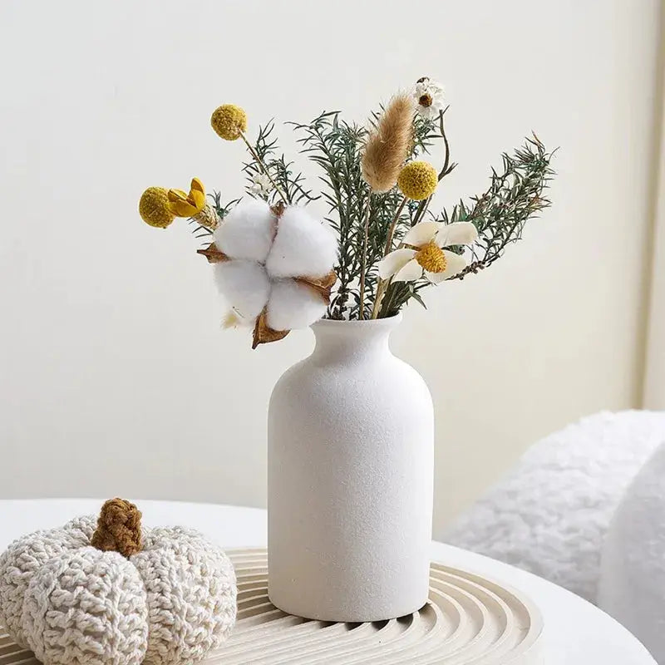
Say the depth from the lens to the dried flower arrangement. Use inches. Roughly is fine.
about 35 inches
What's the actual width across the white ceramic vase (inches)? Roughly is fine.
about 4 inches
